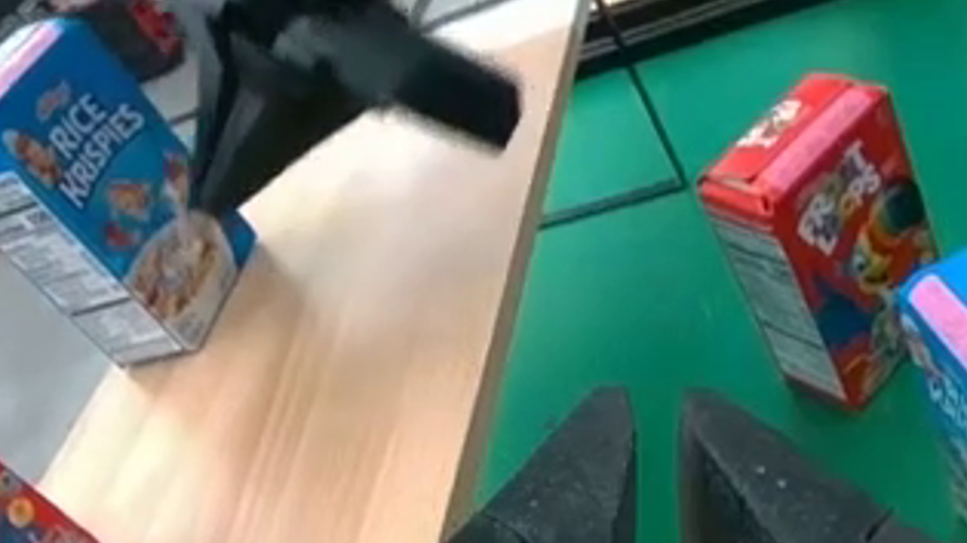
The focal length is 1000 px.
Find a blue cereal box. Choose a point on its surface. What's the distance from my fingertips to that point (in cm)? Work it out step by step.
Where the fingertips would meet: at (656, 429), depth: about 11.0 cm
Blue cereal box: at (47, 148), depth: about 34.8 cm
Forward = object depth - fingertip depth = 34.8 - 11.0 = 23.8 cm
Right of the fingertips: about -19.2 cm
Down from the fingertips: about -5.7 cm
Total distance = sqrt(forward^2 + right^2 + down^2) = sqrt(23.8^2 + (-19.2)^2 + (-5.7)^2) = 31.1 cm
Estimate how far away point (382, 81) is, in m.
0.307
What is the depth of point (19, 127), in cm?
34.0
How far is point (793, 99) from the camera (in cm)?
38.7
